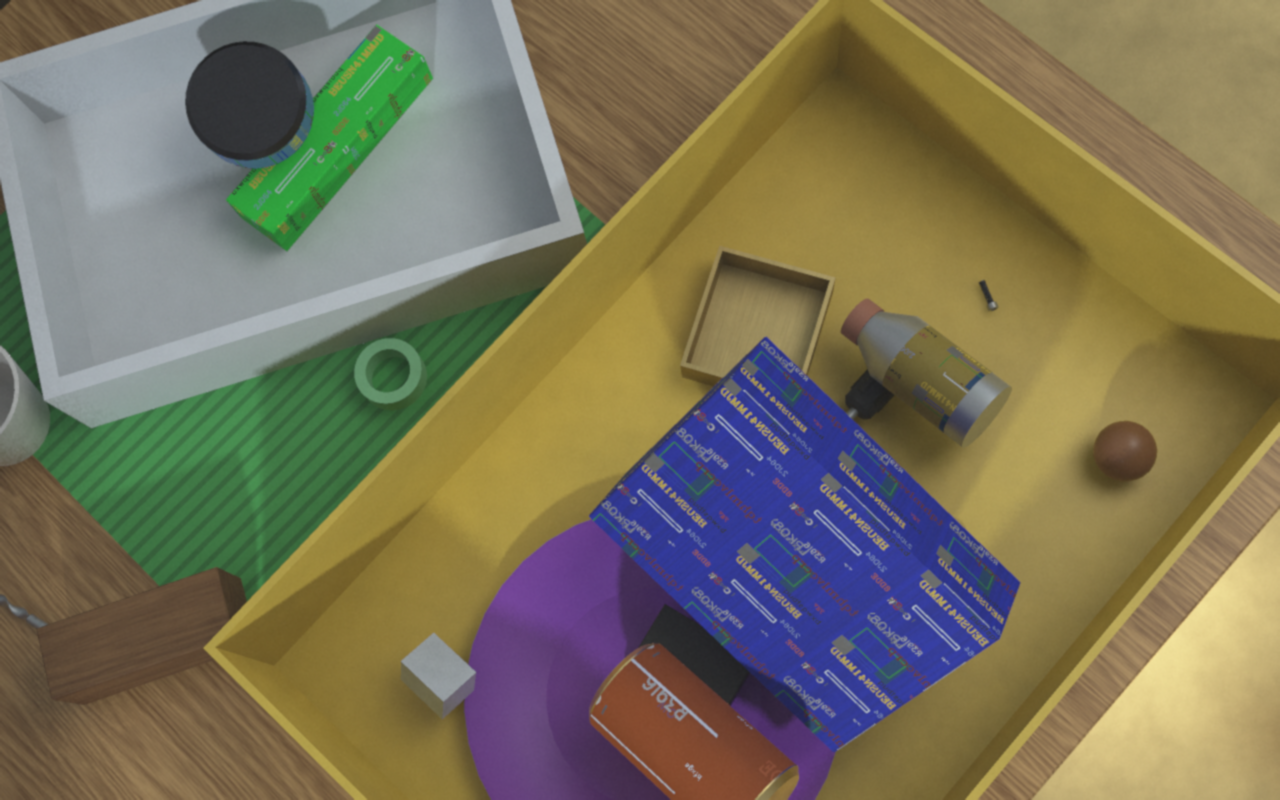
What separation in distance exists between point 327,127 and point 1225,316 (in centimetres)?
63.5

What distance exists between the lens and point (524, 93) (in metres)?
1.045

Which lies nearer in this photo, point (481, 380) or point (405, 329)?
point (481, 380)

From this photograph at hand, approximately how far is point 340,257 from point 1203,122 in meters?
1.139

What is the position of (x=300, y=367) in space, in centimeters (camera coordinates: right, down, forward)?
(-24.5, -2.3, 108.2)

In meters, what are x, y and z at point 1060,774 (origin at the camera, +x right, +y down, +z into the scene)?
(0.446, 0.398, 1.595)

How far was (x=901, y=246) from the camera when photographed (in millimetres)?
1073

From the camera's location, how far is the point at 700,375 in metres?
1.038

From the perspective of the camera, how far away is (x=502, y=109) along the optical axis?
1.122 m

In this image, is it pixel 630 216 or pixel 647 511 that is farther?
pixel 630 216

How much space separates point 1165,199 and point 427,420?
0.547 metres

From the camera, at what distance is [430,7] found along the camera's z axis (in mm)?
1150

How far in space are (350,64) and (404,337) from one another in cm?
20.6

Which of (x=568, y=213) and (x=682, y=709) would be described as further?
(x=568, y=213)

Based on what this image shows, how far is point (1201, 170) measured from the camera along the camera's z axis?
107.5 cm

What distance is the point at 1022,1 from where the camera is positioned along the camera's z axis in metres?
1.838

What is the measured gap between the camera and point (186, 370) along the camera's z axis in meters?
1.034
